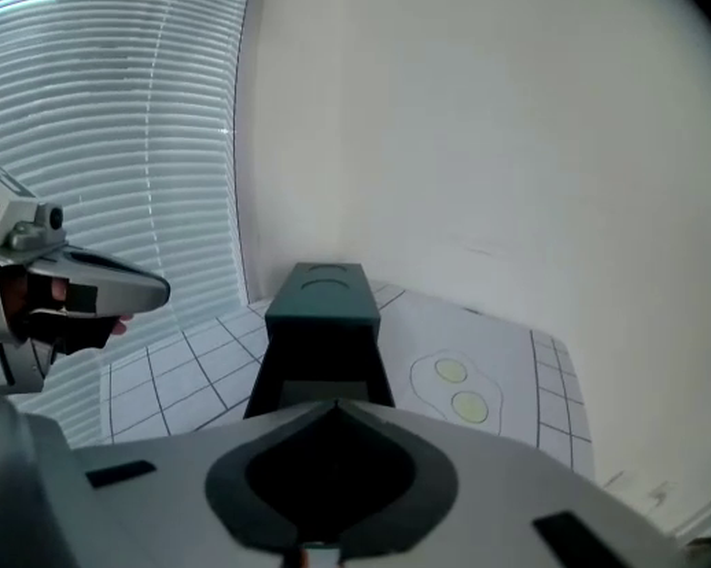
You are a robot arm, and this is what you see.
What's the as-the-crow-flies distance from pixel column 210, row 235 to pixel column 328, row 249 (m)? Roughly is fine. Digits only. 0.31
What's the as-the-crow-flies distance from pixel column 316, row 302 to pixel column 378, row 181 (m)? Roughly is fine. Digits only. 0.36
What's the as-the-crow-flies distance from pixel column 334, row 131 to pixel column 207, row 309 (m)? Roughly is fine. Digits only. 0.54
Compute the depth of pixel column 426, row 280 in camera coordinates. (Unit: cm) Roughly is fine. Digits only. 48
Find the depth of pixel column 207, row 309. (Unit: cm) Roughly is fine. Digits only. 37
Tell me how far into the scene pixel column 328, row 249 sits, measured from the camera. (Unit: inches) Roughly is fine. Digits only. 23
